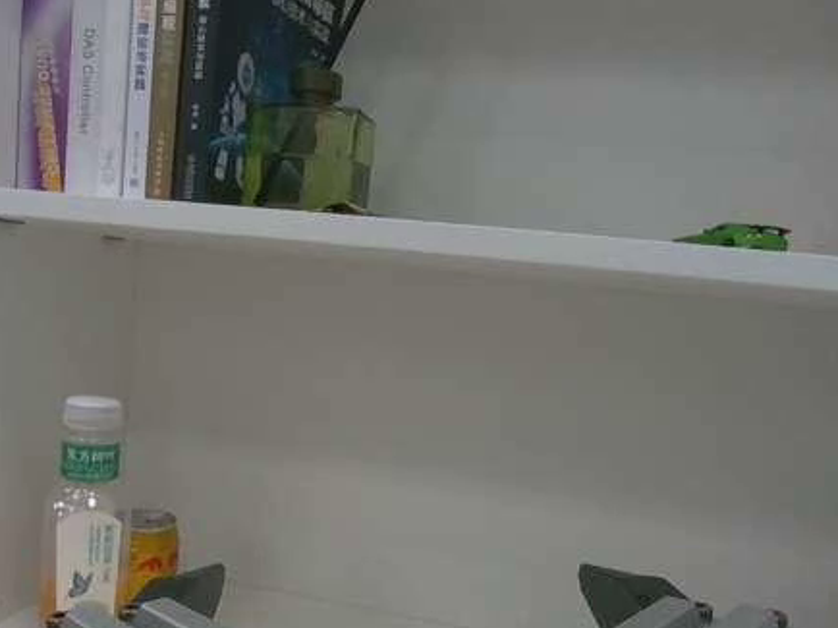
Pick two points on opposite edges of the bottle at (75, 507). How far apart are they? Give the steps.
Real span ≈ 4.9 cm
Edges: (46, 507), (118, 509)
Span in the image = √((118 - 46)² + (509 - 507)²) = 72 px
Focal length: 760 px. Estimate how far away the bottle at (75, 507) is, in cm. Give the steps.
Distance from the camera = focal length × real span / span in the image = 760 × 4.9 / 72 = 51.7 cm
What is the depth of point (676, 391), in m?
0.644
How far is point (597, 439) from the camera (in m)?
0.664
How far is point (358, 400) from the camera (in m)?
0.714
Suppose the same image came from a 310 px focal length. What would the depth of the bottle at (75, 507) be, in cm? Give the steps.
Distance from the camera = focal length × real span / span in the image = 310 × 4.9 / 72 = 21.1 cm
